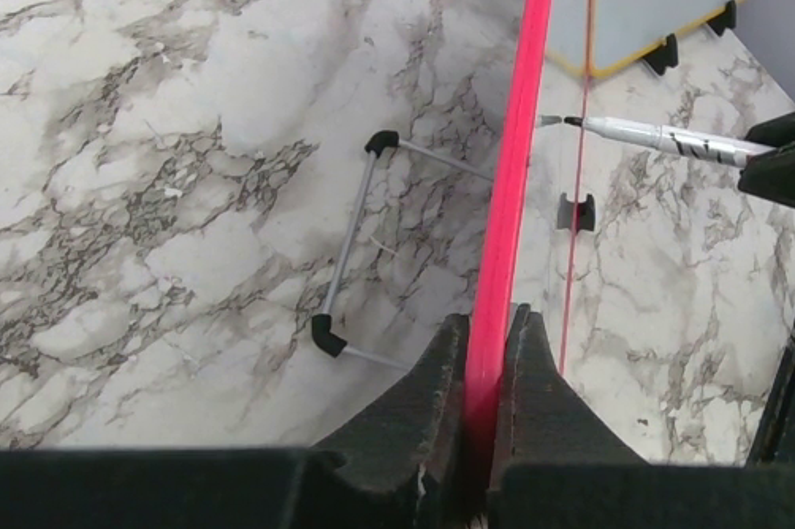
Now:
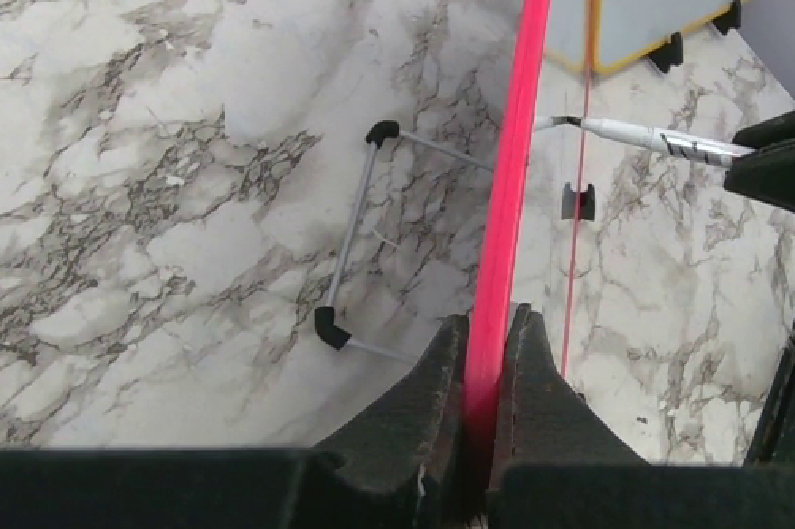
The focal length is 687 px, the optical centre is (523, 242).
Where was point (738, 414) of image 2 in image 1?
[740, 414]
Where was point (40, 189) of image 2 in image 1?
[39, 203]
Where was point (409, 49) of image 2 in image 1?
[404, 57]
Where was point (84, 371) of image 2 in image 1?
[85, 383]
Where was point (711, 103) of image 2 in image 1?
[708, 104]
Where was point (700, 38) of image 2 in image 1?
[696, 40]
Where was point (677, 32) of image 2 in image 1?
[671, 34]
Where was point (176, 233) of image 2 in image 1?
[175, 244]
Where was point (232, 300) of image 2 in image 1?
[231, 309]
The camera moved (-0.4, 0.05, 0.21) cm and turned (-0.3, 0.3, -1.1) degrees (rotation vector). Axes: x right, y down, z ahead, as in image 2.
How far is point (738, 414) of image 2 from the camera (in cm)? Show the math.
Match in image 1: (740, 414)
Lens distortion: small
Corrected for the turn = (740, 414) rotated by (0.3, -0.3, 1.1) degrees = (732, 414)
Disparity in x = 732 - 738 = -6 px, too small to triangulate
Estimated depth ~ 53.7 cm
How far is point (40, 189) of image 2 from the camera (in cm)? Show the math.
Match in image 1: (39, 203)
Lens distortion: small
Corrected for the turn = (39, 203) rotated by (0.3, -0.3, 1.1) degrees = (34, 190)
Disparity in x = 34 - 40 = -6 px, too small to triangulate
Estimated depth ~ 31.6 cm
